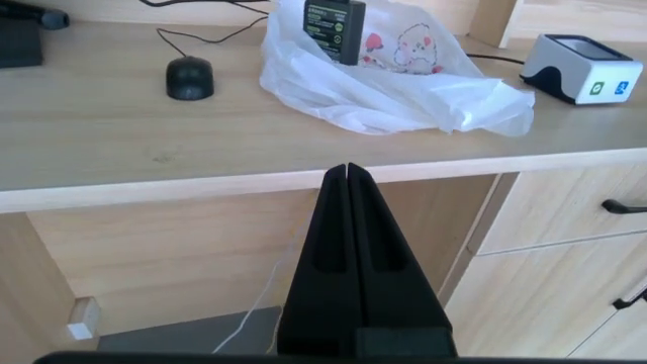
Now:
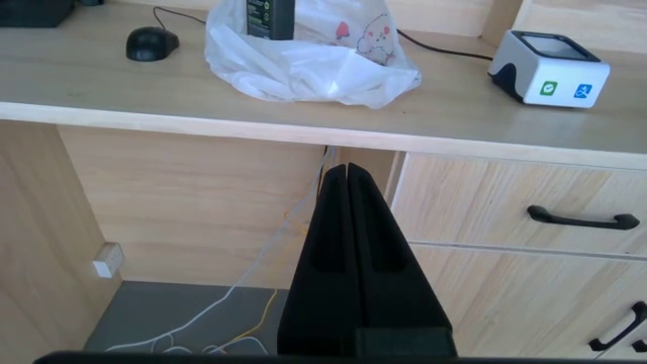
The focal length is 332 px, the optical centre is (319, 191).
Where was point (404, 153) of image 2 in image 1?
[517, 172]
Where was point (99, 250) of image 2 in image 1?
[71, 309]
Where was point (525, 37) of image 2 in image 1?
[559, 40]
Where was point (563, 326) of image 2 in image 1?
[598, 294]
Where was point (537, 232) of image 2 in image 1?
[604, 221]
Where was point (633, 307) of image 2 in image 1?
out of view
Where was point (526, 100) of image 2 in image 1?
[577, 101]
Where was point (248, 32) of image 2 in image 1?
hidden
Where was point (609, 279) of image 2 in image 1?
[641, 248]
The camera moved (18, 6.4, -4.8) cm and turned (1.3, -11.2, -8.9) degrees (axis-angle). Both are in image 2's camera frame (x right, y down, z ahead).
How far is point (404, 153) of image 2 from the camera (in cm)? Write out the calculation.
Match in image 1: (517, 172)
Lens distortion: small
Corrected for the turn = (517, 172) rotated by (-1.3, 11.2, 8.9) degrees = (618, 218)
Disparity in x = 618 - 404 = 214 px
Pixels from centre = 618 - 319 = 299 px
Depth = (focal length × move right - pixels from centre × move ahead) / disparity = (332 × 18 - 299 × (-4.8)) / 214 = (5976 - (-1435.2)) / 214 = 7411.2 / 214 = 34.6 cm
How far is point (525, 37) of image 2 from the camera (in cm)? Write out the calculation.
Match in image 1: (559, 40)
Lens distortion: small
Corrected for the turn = (559, 40) rotated by (-1.3, 11.2, 8.9) degrees = (698, 72)
Disparity in x = 698 - 525 = 173 px
Pixels from centre = 698 - 319 = 379 px
Depth = (focal length × move right - pixels from centre × move ahead) / disparity = (332 × 18 - 379 × (-4.8)) / 173 = (5976 - (-1819.2)) / 173 = 7795.2 / 173 = 45.1 cm
